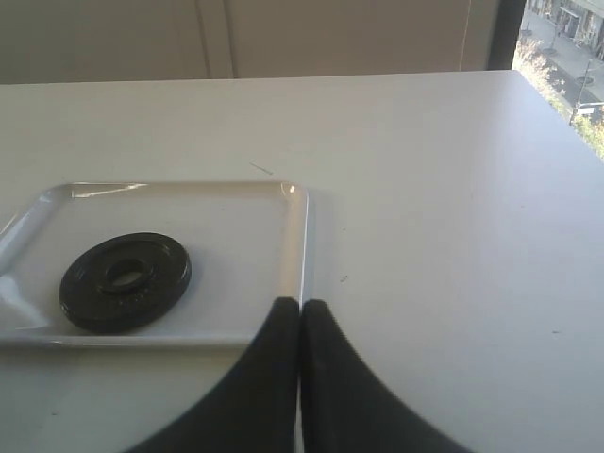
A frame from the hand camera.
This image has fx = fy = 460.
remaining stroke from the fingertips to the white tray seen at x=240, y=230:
28.6 cm.
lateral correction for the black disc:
13.2 cm to the left.
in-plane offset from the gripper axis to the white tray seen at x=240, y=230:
5.1 cm to the left, 9.5 cm down.
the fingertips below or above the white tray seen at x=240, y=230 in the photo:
Below.
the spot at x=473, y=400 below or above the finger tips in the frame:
Below.
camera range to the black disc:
36.8 cm.
